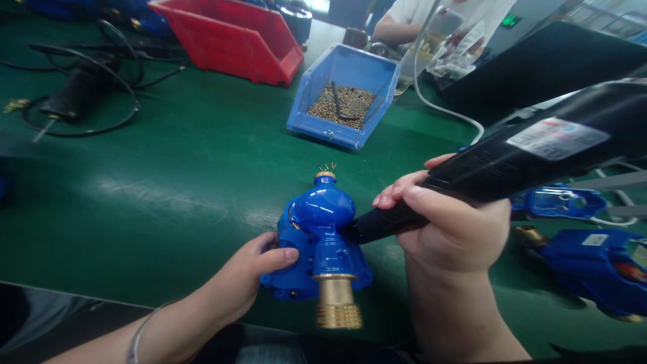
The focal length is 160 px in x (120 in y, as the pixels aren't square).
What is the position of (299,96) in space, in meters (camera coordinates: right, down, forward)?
(-0.030, -0.201, 0.282)

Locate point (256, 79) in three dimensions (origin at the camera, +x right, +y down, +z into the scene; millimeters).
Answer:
(-148, -340, 397)

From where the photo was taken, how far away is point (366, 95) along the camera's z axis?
406 millimetres

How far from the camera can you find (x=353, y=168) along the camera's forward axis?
33.8 cm

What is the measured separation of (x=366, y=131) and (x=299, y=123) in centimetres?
12.9

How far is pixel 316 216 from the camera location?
0.180 m

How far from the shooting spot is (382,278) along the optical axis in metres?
0.218

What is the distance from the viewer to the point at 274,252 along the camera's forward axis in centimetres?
14.4

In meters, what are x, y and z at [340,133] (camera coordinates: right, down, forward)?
(0.047, -0.126, 0.310)

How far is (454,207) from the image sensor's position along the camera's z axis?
0.287 ft

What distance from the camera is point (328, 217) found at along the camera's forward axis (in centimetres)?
17.9

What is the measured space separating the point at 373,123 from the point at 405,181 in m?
0.226

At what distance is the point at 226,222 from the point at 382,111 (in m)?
0.354

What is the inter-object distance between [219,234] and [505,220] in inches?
11.88

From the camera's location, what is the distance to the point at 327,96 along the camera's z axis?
392 mm

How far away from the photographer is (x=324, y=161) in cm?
33.1
